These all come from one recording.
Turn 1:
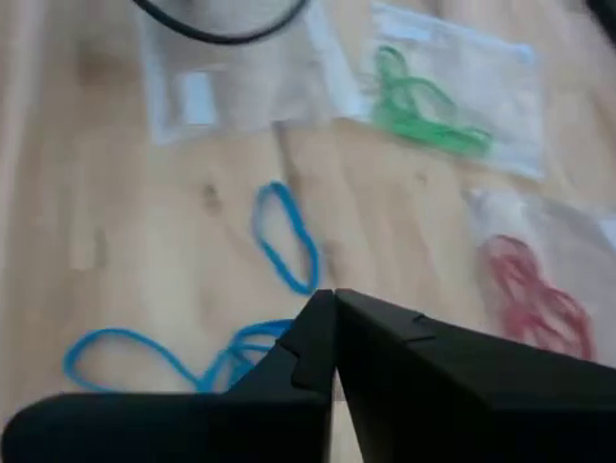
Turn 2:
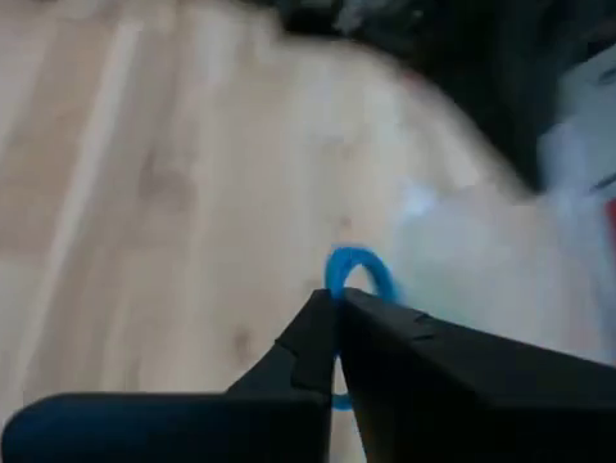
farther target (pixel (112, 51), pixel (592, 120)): Pixel (592, 120)
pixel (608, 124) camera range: 267.0cm
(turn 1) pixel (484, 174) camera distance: 32.1cm
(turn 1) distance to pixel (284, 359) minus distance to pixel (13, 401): -13.7cm
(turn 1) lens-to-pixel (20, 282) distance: 22.5cm
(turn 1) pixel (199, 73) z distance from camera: 31.2cm
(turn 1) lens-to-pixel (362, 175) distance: 29.9cm
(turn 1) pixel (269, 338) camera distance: 23.7cm
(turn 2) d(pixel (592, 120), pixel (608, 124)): 16.0cm
